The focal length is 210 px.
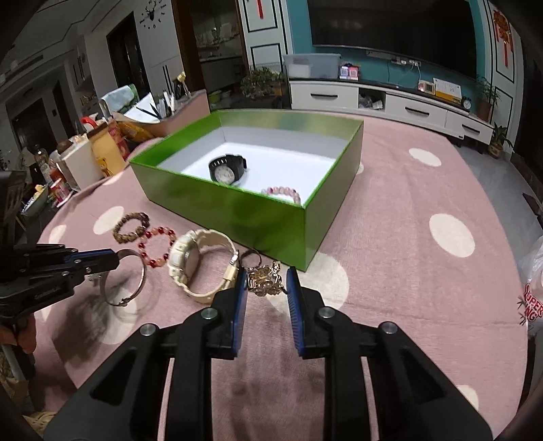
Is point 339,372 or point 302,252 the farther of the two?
point 302,252

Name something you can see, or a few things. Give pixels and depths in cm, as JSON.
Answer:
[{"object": "gold charm", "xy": [265, 277], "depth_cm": 12.6}]

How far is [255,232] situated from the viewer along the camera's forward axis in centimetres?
17.6

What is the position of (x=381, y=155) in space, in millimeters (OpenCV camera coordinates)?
(194, -111, 309)

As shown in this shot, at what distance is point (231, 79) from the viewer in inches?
120.95

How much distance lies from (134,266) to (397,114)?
1.95 m

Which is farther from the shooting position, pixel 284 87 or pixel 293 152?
pixel 284 87

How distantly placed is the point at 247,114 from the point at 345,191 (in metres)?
0.22

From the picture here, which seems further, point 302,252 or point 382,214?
point 382,214

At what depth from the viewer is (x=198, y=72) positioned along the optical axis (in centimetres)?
217.6

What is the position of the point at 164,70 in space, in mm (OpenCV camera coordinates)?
(-1428, -2063, 2042)

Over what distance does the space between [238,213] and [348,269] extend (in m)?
0.11

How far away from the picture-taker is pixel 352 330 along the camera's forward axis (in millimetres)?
63

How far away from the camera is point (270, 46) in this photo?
1.54 meters

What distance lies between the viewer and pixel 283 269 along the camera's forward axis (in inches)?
7.22

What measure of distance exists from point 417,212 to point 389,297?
12.4 centimetres

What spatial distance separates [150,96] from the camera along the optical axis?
513mm

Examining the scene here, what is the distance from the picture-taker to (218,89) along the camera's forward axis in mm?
2874
